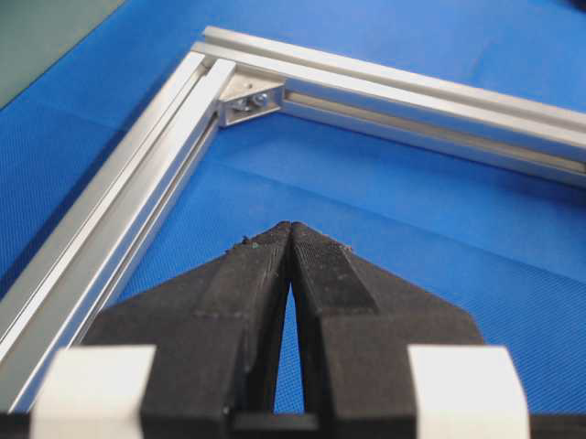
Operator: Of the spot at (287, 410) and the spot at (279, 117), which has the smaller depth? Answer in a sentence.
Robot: Of the spot at (287, 410) and the spot at (279, 117), the camera is closer to the spot at (287, 410).
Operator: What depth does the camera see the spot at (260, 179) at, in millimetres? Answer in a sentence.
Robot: Along the camera's viewing axis, the spot at (260, 179) is 314 mm out.
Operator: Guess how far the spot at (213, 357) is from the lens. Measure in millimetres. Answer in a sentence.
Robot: Measured from the camera, the spot at (213, 357) is 67 mm away.
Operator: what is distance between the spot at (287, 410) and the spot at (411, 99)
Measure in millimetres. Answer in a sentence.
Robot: A string stretched from the spot at (287, 410) to the spot at (411, 99) would measure 183 mm.
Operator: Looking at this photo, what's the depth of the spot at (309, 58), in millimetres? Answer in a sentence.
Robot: The spot at (309, 58) lies at roughly 348 mm from the camera.
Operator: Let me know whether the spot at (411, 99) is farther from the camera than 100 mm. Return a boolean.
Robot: true
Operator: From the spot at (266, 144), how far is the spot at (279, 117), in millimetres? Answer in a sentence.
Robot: The spot at (266, 144) and the spot at (279, 117) are 25 mm apart.
